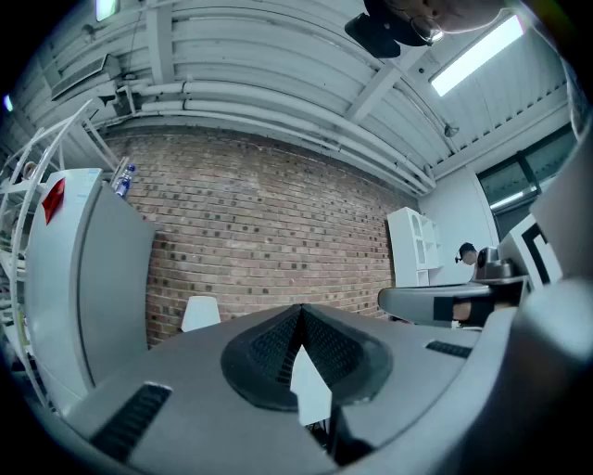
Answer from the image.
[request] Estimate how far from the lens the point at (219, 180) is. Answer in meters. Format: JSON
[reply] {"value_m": 0.942}
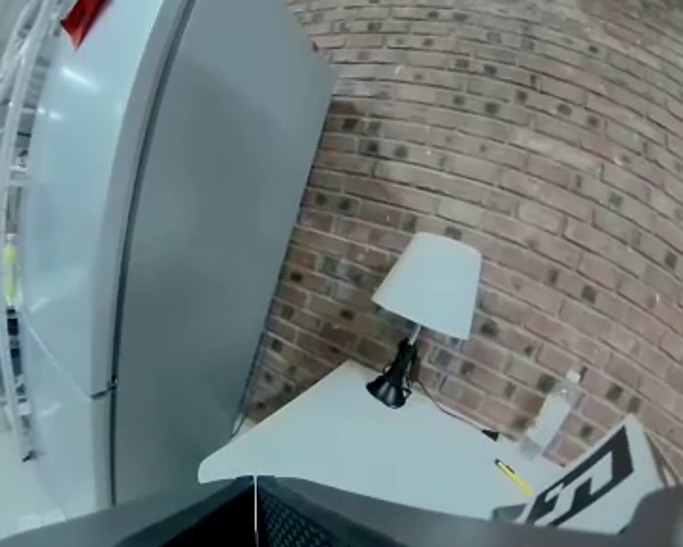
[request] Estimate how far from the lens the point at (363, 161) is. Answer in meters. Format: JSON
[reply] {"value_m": 0.815}
